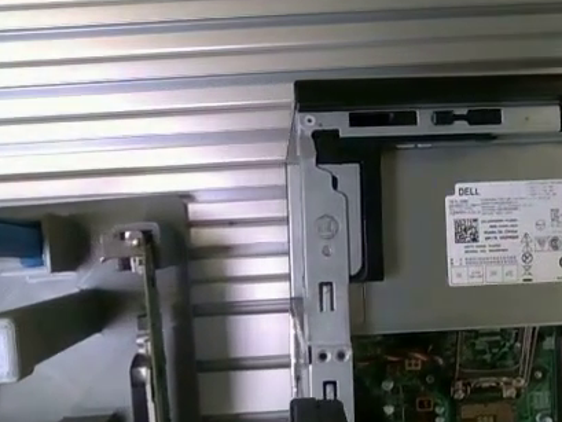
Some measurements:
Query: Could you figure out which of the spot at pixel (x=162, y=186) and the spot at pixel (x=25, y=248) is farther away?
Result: spot at pixel (x=162, y=186)
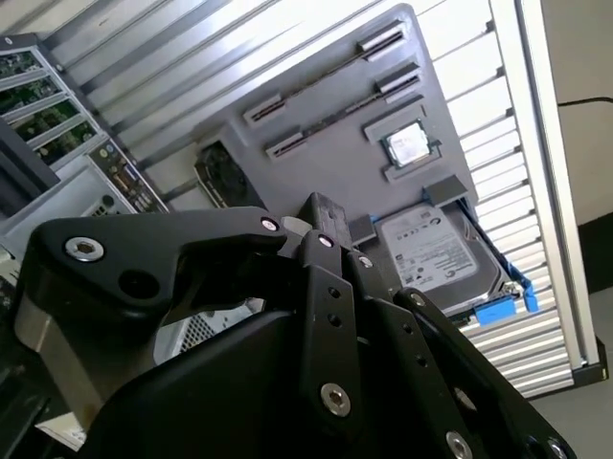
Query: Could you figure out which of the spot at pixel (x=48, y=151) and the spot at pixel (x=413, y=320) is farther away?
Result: spot at pixel (x=48, y=151)
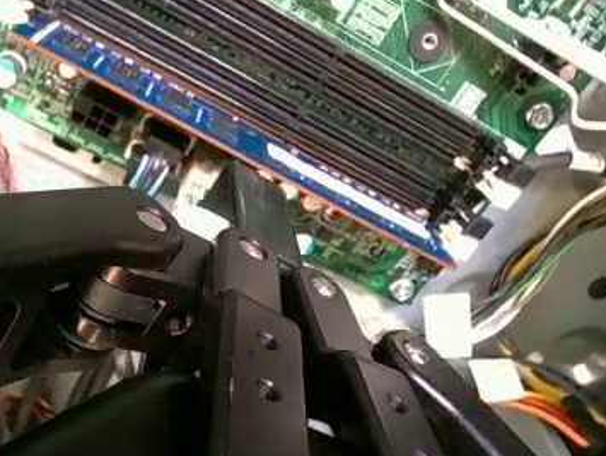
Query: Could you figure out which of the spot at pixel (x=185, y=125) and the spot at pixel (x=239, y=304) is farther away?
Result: spot at pixel (x=185, y=125)
